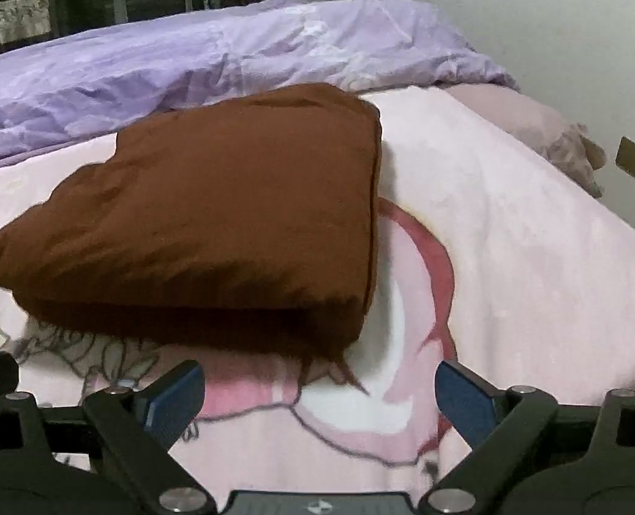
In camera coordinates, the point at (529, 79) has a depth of 1.31 m.
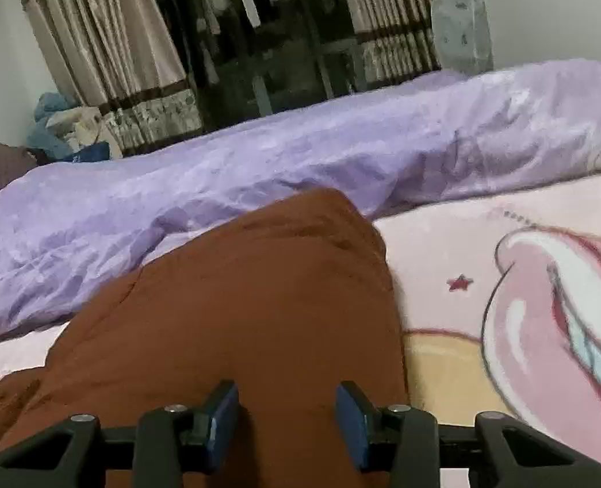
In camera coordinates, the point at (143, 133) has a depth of 2.17 m.
